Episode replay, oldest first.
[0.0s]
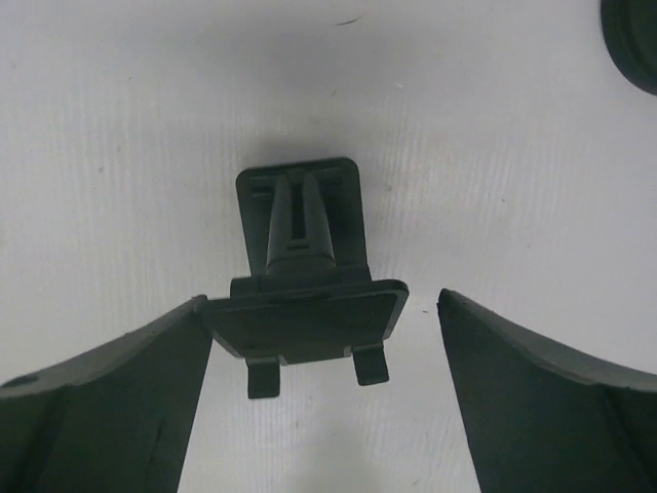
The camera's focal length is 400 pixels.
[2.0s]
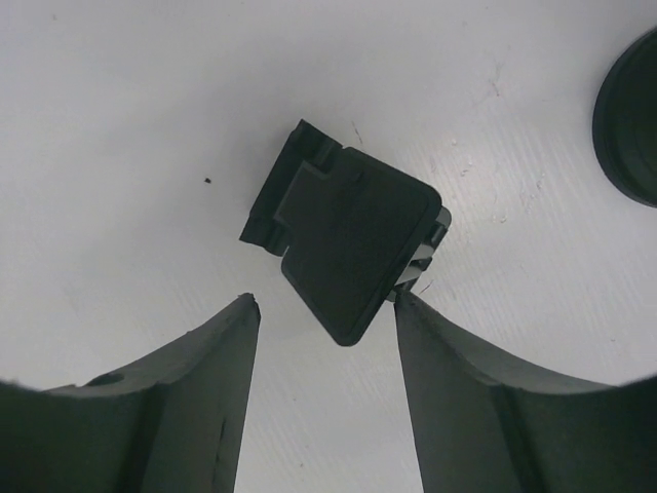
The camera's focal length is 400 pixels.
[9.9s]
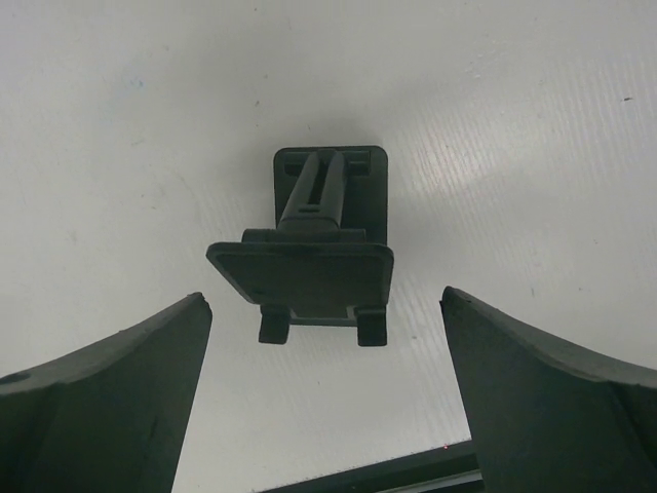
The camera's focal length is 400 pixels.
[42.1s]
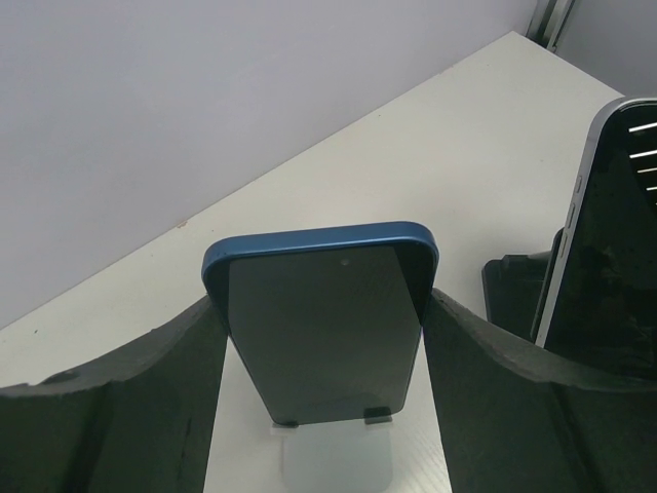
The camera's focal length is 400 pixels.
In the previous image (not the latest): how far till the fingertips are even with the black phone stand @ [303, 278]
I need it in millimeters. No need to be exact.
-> 14 millimetres
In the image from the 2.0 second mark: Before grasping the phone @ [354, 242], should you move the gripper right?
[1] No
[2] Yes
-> 2
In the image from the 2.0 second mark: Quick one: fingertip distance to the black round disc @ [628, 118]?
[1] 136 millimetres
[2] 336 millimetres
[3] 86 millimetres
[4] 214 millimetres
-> 4
